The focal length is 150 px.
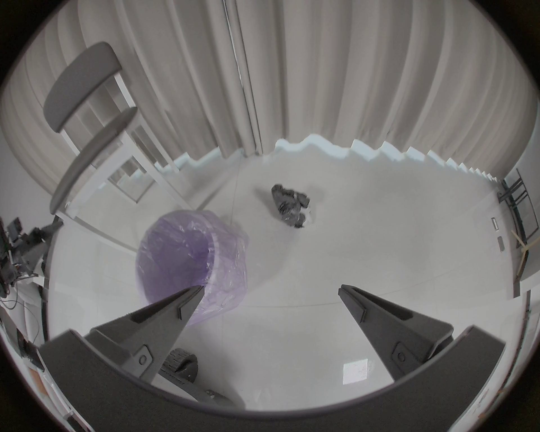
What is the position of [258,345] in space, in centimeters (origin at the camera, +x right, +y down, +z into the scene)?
(-3.2, 38.5, 34.5)

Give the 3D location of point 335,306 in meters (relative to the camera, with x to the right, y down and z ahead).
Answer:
(0.199, 0.272, 0.375)

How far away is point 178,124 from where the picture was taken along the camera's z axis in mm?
534

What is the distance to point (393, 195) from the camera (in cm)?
52.7

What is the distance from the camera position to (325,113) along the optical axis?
1.850 ft

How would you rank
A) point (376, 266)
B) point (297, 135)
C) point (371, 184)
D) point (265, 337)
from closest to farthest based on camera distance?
point (265, 337), point (376, 266), point (371, 184), point (297, 135)

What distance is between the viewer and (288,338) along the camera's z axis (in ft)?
1.14

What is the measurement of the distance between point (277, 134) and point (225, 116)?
0.862 feet

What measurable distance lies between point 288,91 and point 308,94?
0.280 feet

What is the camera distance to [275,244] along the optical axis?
0.49 metres

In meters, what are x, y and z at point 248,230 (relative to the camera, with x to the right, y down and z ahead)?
(-0.078, 0.052, 0.527)

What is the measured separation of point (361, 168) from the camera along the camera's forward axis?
615 millimetres

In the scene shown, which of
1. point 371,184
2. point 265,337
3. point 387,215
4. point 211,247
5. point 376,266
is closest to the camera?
point 211,247

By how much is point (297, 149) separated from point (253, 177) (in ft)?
0.95

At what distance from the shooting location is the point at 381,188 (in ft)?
1.80

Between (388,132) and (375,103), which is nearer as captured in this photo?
(375,103)

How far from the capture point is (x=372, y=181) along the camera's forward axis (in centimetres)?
57.3

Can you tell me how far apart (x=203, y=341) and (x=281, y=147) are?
90.3cm

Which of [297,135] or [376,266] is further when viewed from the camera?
[297,135]

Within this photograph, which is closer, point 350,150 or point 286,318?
point 286,318

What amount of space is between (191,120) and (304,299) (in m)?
0.87

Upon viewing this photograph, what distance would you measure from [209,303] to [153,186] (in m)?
0.83

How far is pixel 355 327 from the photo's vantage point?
13.11 inches
